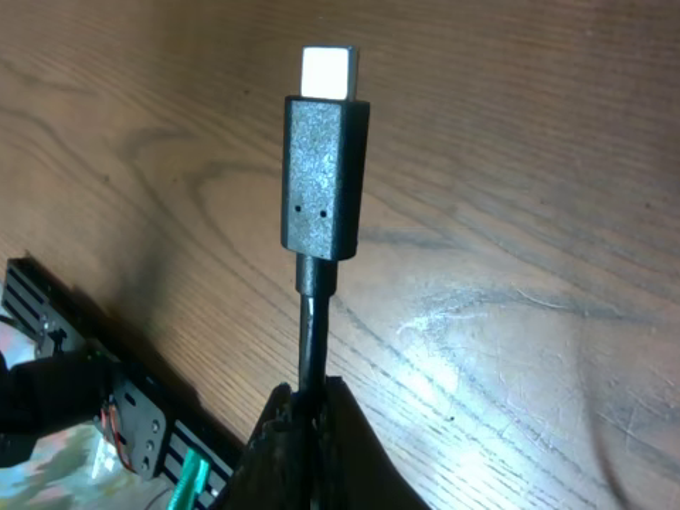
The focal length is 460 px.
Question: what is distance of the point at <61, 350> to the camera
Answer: roughly 41.1 centimeters

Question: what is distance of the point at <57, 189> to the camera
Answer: roughly 45.0 centimeters

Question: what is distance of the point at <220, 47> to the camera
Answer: roughly 32.8 centimeters

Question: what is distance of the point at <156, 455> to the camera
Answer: roughly 34.3 centimeters

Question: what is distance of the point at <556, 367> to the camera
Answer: roughly 23.1 centimeters

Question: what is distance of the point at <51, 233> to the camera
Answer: roughly 46.1 centimeters

